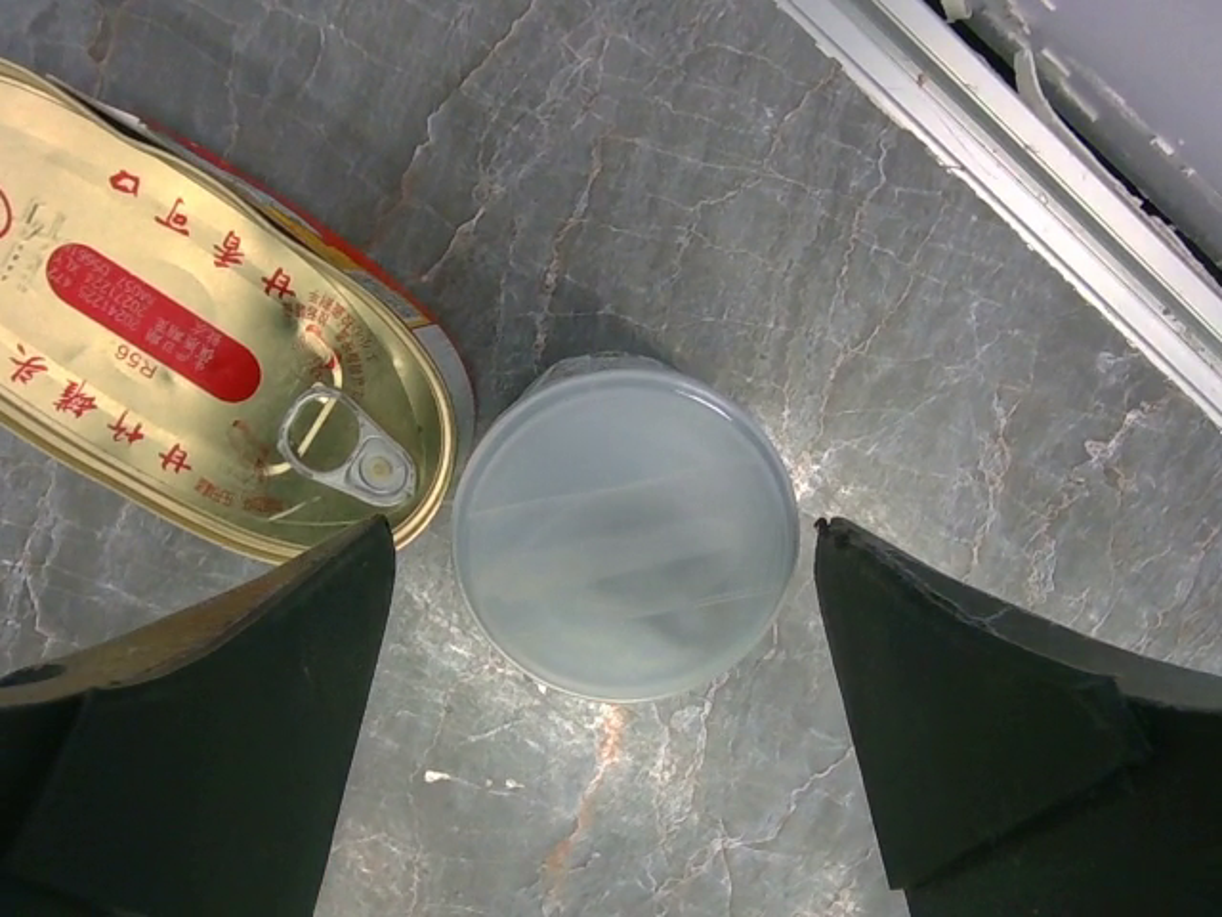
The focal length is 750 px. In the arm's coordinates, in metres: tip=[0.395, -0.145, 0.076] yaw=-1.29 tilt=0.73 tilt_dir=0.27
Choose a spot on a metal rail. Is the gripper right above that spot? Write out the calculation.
Metal rail: pixel (1012, 172)
Where the gripper would land: (601, 545)
Offset right in the image ≈ 0.113 m
Offset up in the image ≈ 0.086 m
Image right, in the arm's axes = (cos(yaw), sin(yaw)) = (cos(-1.29), sin(-1.29)) = (0.277, -0.961)
Image up, in the arm's axes = (-sin(yaw), cos(yaw)) = (0.961, 0.277)
Move = offset right * image right + offset up * image up = 0.113 * (0.277, -0.961) + 0.086 * (0.961, 0.277) = (0.114, -0.085) m
Goal = tip + move = (0.395, -0.145) + (0.114, -0.085) = (0.509, -0.230) m
Distance to move = sqrt(0.114^2 + (-0.085)^2) = 0.142 m
Lined up (within 0.02 m)? 0.142 >= 0.02, so no
